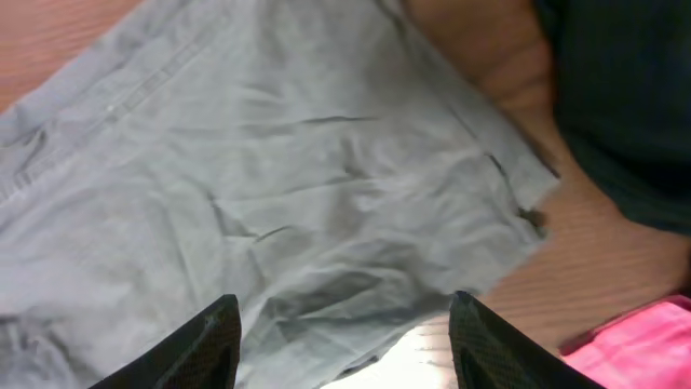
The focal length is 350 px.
shallower of the spot at (653, 125) and the spot at (167, 275) = spot at (653, 125)
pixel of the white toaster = Not in the image.
grey cloth (x, y) = (270, 185)
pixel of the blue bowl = Blue bowl not visible.
the spot at (135, 47) z distance from camera (centimeters) = 26.9
